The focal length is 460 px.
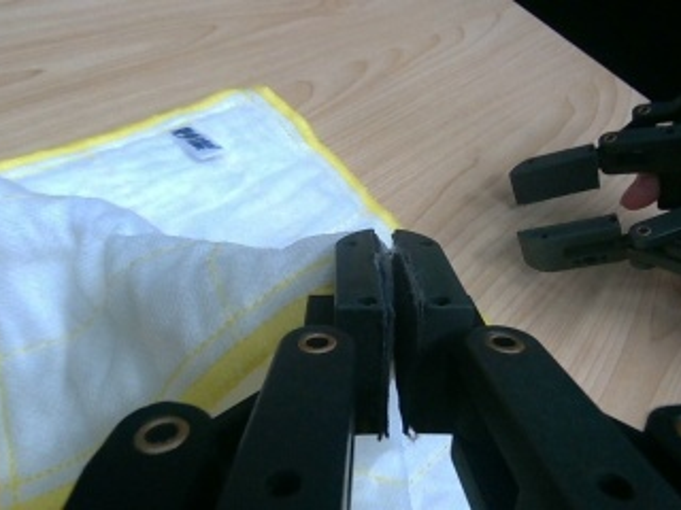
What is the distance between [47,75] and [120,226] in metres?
0.098

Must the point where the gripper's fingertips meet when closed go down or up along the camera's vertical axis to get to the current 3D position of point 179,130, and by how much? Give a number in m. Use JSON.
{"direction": "up", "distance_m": 0.065}

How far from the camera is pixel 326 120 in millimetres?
248

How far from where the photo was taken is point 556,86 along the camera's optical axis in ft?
1.151

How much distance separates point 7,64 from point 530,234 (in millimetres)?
247

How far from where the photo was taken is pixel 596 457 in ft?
0.162

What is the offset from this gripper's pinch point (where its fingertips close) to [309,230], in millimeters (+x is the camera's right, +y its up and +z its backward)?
(-23, 18, -87)

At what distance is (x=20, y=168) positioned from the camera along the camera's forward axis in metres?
0.178

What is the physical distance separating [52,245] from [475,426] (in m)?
0.151

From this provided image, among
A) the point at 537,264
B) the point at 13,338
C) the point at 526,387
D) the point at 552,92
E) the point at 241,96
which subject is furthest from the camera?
the point at 552,92

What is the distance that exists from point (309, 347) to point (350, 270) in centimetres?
2.3

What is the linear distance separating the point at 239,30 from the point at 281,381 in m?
0.261

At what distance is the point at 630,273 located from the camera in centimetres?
25.2

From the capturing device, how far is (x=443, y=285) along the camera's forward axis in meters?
0.086

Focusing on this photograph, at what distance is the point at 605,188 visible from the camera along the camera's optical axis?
0.958 feet

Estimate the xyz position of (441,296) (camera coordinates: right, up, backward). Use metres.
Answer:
(0.018, -0.007, -0.082)

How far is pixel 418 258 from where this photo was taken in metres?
0.097

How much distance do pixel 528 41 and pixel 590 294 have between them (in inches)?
9.81

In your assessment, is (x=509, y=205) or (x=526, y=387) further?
(x=509, y=205)

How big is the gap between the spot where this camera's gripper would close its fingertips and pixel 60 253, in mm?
114

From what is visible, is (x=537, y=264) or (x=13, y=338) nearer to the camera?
(x=13, y=338)

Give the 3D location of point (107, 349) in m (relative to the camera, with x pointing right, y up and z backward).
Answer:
(-0.072, -0.029, -0.141)

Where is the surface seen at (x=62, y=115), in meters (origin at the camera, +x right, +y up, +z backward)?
(-0.120, 0.060, -0.199)

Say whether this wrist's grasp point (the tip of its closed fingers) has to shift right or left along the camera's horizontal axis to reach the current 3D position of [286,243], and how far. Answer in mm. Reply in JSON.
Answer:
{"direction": "left", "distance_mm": 32}

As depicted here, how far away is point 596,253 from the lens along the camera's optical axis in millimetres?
197

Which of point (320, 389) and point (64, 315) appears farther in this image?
point (64, 315)

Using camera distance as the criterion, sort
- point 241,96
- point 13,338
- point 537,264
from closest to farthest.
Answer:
point 13,338
point 537,264
point 241,96
